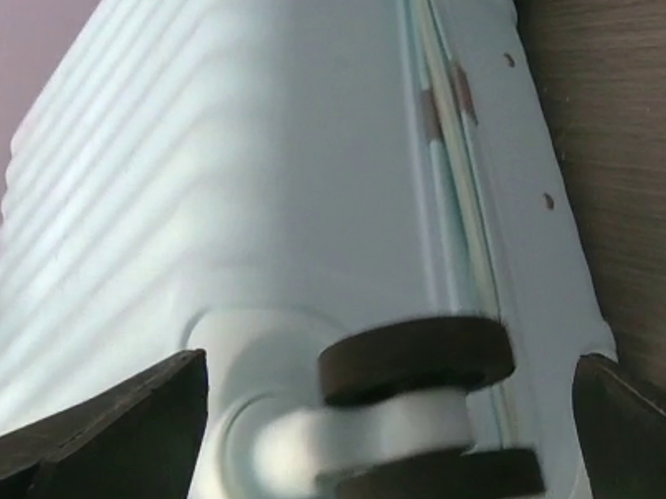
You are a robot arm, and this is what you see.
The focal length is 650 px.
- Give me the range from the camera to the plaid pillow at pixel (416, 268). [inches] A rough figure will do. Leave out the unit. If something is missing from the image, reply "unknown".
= unknown
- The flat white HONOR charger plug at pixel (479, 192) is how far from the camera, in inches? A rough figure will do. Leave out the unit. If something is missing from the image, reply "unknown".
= unknown
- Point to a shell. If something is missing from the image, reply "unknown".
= (209, 131)
